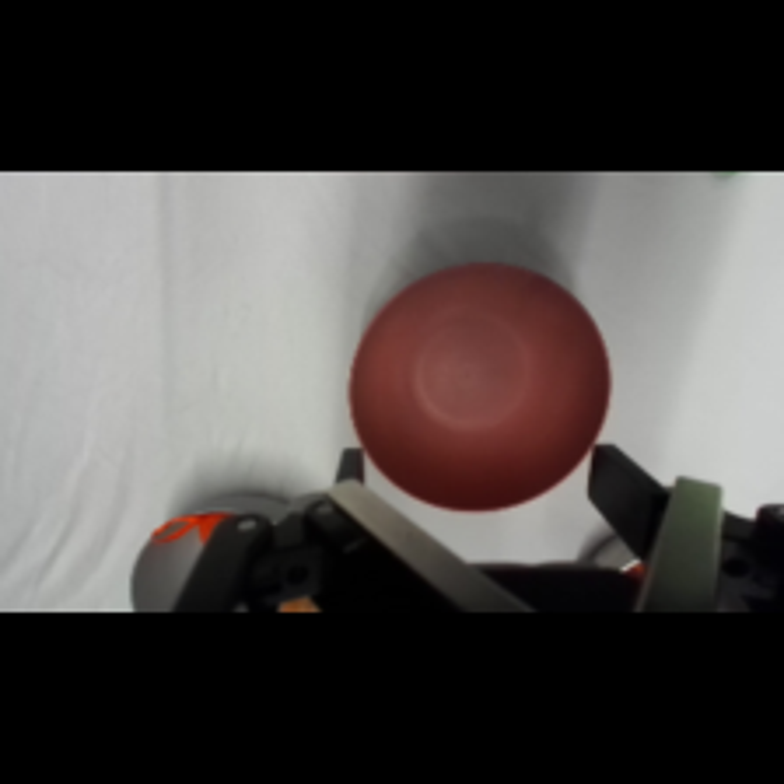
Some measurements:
Prompt: Quick check: the pink bowl wider than 10 inches?
Response: No.

